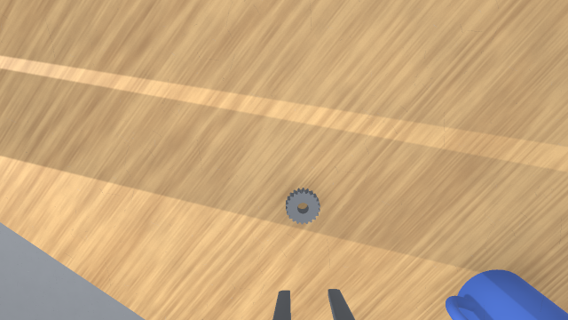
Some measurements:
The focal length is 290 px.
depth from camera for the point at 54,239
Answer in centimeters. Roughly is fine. About 29 cm from the camera.
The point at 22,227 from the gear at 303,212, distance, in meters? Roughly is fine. Around 0.28 m, point to point.
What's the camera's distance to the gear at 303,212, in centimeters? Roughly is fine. Depth: 28 cm.
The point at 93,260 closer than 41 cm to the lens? Yes
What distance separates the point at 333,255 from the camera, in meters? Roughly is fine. Its depth is about 0.29 m.
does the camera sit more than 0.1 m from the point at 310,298 Yes
